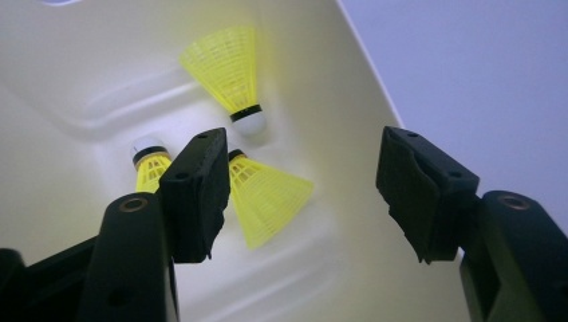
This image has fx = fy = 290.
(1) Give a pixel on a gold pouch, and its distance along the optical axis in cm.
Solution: Not visible
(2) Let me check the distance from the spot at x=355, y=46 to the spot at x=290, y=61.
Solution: Roughly 6.8 centimetres
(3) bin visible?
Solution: Yep
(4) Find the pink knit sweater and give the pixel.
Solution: Can't see any pink knit sweater
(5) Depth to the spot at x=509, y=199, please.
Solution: Roughly 7.2 centimetres
